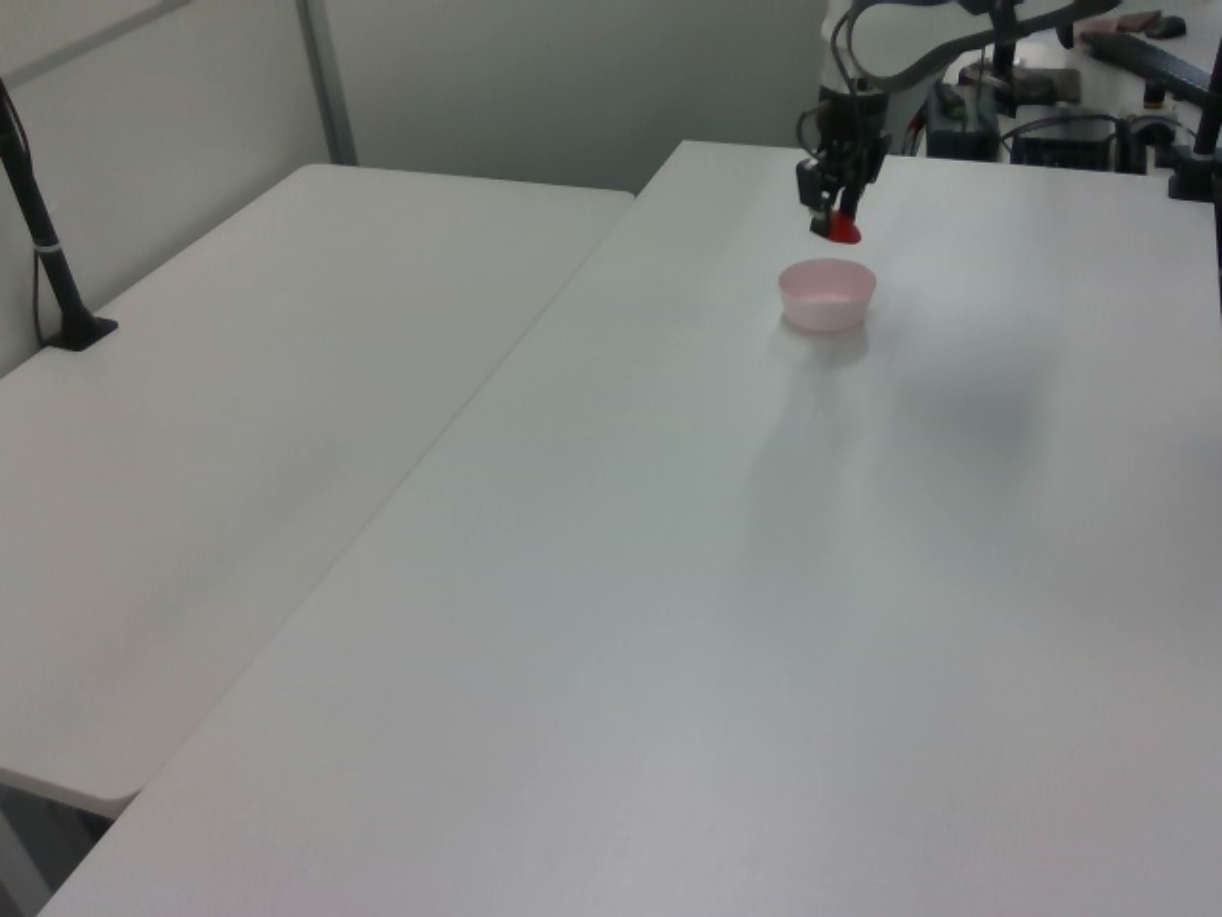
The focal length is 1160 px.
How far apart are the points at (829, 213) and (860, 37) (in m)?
0.275
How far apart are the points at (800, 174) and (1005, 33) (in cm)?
31.2
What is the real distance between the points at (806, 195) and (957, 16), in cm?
31.7
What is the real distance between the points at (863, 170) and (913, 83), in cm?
23.8
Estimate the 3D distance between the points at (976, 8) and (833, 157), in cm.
28.4
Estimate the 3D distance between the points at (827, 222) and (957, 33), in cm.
33.1
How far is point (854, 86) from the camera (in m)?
1.220
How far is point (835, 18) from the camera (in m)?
1.198
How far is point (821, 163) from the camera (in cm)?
128.6
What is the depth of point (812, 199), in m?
1.318
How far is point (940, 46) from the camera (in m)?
1.052
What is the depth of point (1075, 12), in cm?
97.9
